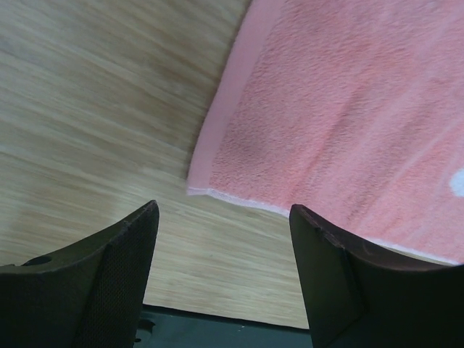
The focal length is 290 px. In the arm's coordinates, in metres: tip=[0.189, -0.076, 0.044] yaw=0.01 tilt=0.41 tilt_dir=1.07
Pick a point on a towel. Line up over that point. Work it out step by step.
Towel: pixel (336, 115)
Spot straight below the gripper: (215, 178)
Offset right in the image ≈ 0.074 m
Offset up in the image ≈ 0.036 m
Image right, in the arm's axes = (cos(yaw), sin(yaw)) = (cos(0.01), sin(0.01)) = (1.000, 0.010)
Image up, in the arm's axes = (-sin(yaw), cos(yaw)) = (-0.010, 1.000)
Move = offset right × image right + offset up × image up = 0.074 × (1.000, 0.010) + 0.036 × (-0.010, 1.000) = (0.074, 0.037) m
Target = tip + move = (0.189, -0.076) + (0.074, 0.037) = (0.263, -0.039) m
Distance to move = √(0.074² + 0.037²) = 0.083 m
Lined up to begin with (within 0.02 m)? 0.083 ≥ 0.02, so no
